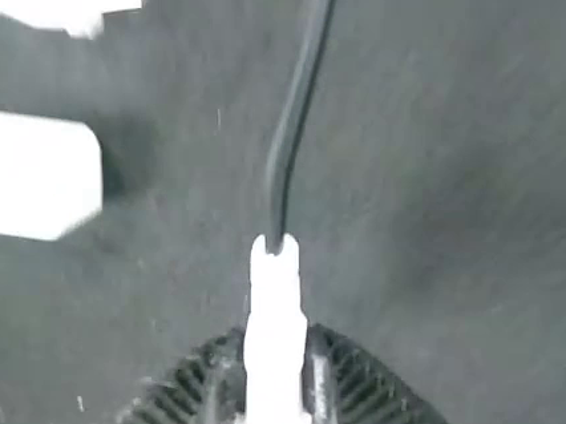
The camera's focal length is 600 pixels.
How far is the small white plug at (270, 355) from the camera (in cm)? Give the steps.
Actual size ~ 1.2 cm
Endpoints: (243, 355), (303, 355)
Apparent size = 303 - 243 = 60 px
Depth = focal length * actual size / apparent size = 600 * 1.2 / 60 = 12.0 cm
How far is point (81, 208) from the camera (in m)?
0.156
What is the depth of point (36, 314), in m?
0.178
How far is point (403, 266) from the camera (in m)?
0.171
